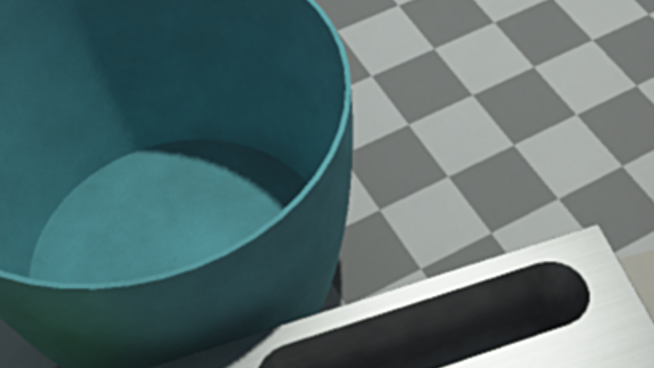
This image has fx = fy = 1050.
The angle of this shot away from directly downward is 37°.
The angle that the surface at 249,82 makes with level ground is 81°.
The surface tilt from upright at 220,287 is 2°.
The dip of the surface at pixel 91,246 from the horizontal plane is 0°.
